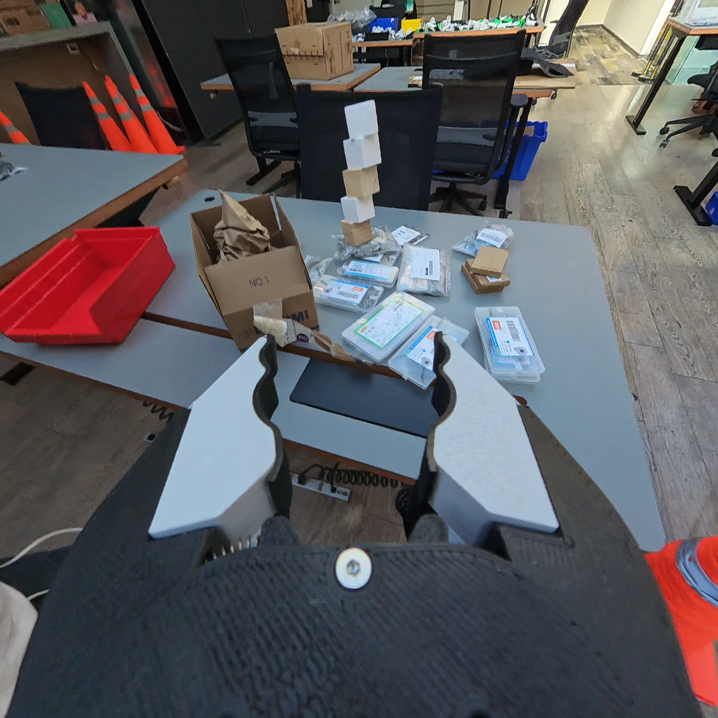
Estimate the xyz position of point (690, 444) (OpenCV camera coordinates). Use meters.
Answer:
(1.283, 0.332, 1.165)

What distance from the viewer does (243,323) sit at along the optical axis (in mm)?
523

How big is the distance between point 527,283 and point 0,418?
87.99 inches

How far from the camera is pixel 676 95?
379.6 centimetres

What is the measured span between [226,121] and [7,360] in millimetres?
3920

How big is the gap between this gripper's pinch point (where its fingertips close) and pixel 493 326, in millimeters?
453

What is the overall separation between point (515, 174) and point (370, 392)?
2976 mm

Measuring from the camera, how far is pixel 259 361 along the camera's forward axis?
0.361 ft

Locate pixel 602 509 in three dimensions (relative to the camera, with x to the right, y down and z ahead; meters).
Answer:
(0.051, 0.031, 0.063)

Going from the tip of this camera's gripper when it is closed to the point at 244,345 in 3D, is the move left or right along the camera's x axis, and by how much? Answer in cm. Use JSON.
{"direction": "left", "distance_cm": 21.1}

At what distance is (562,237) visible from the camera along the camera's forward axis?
2.466ft

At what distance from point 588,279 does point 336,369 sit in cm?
57.7

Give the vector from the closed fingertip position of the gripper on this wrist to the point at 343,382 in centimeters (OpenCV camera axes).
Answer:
(-2.5, 5.4, 37.0)

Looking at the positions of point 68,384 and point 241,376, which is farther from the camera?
point 68,384

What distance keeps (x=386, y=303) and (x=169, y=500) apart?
577 millimetres

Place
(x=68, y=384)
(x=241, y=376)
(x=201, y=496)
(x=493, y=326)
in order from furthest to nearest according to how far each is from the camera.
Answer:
(x=68, y=384), (x=493, y=326), (x=241, y=376), (x=201, y=496)

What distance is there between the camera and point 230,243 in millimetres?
476

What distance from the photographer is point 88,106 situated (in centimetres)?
109.4

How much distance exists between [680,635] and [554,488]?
106.5 centimetres

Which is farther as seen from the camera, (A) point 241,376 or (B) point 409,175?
(B) point 409,175

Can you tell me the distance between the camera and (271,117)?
2.132 m

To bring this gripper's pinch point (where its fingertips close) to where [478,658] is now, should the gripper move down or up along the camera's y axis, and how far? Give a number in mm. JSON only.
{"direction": "down", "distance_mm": 54}

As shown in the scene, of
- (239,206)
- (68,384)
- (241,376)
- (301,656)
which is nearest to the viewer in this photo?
(301,656)

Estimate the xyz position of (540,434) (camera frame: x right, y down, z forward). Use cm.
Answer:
(4.8, 2.0, 8.0)

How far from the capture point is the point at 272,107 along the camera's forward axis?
2.080 meters

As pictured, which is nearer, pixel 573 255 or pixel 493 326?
pixel 493 326

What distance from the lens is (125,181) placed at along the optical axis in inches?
34.56
